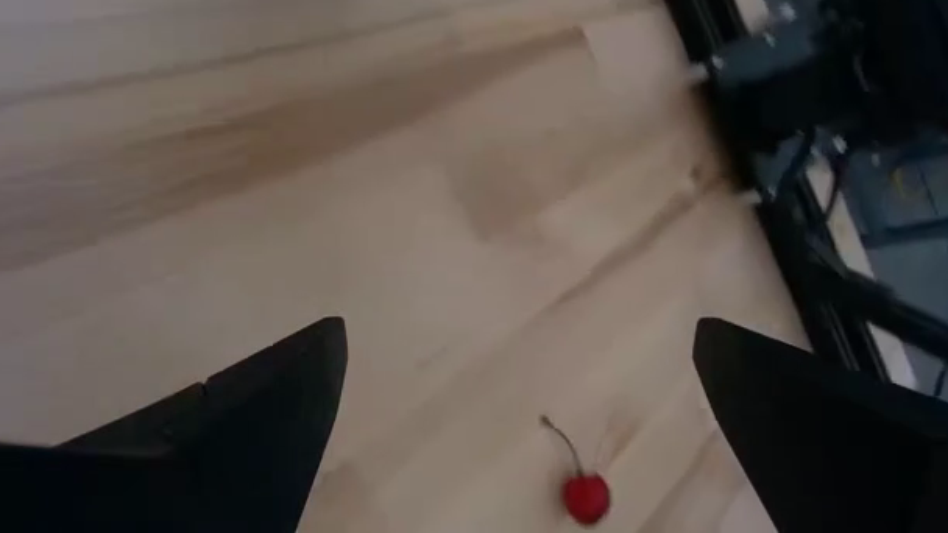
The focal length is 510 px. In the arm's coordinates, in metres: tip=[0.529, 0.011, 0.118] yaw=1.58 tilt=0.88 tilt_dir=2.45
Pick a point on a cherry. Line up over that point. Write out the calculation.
Cherry: pixel (587, 499)
Spot straight below the gripper: (321, 371)
Gap right in the image ≈ 0.129 m
Gap up in the image ≈ -0.057 m
Image right, in the arm's axes = (cos(yaw), sin(yaw)) = (cos(1.58), sin(1.58)) = (-0.009, 1.000)
Image up, in the arm's axes = (-sin(yaw), cos(yaw)) = (-1.000, -0.009)
Move = gap right × image right + gap up × image up = 0.129 × (-0.009, 1.000) + (-0.057) × (-1.000, -0.009) = (0.056, 0.130) m
Target = tip + move = (0.529, 0.011) + (0.056, 0.130) = (0.585, 0.141) m
Distance to move = √(0.056² + 0.130²) = 0.142 m
Lined up before the move (within 0.02 m)? 0.142 ≥ 0.02, so no
